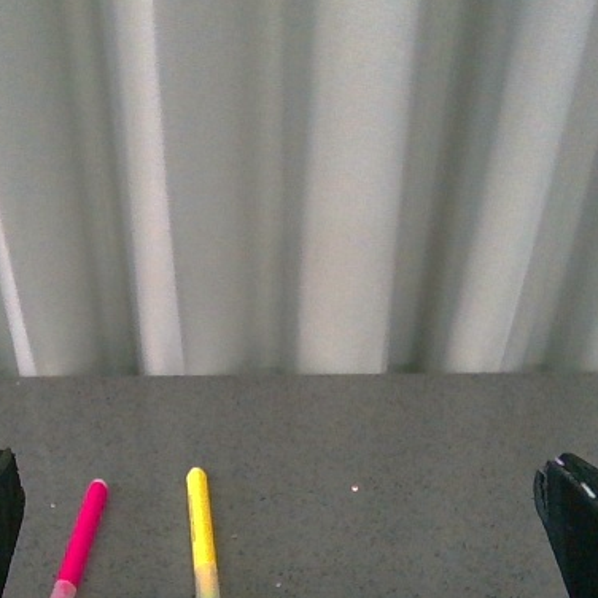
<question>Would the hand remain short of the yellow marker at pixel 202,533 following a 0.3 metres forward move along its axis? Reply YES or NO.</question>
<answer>NO</answer>
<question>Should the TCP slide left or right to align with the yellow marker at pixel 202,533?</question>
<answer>Left</answer>
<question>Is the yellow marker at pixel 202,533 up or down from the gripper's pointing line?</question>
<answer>Down</answer>
